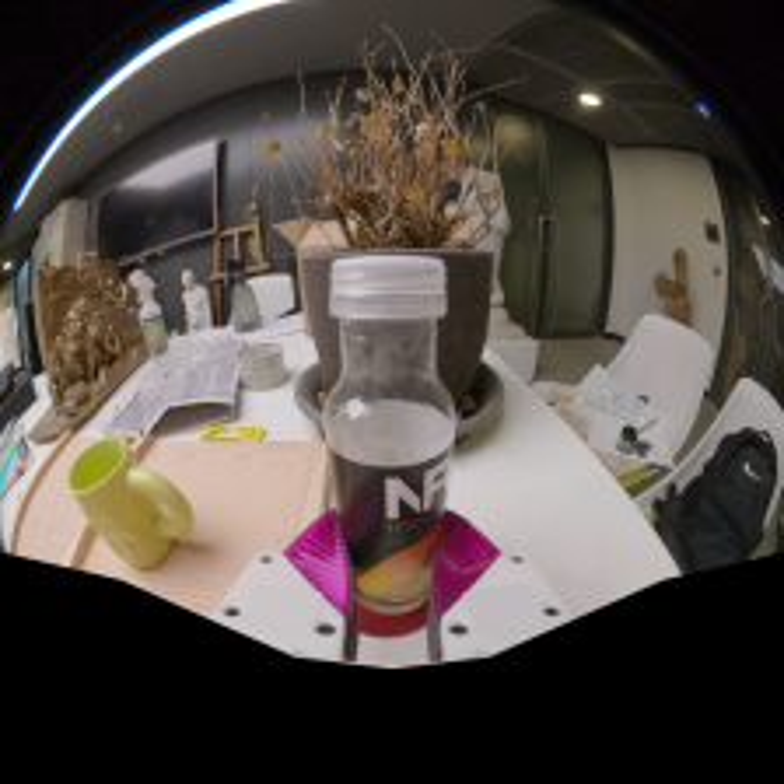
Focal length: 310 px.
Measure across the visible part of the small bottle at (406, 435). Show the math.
Physical span ≈ 4.1 cm
Edges: (327, 435), (453, 435)
Span in the image = 453 − 327 = 126 px
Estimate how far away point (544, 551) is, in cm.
20.0
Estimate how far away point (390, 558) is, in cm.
10.7
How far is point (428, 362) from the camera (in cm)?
9.5
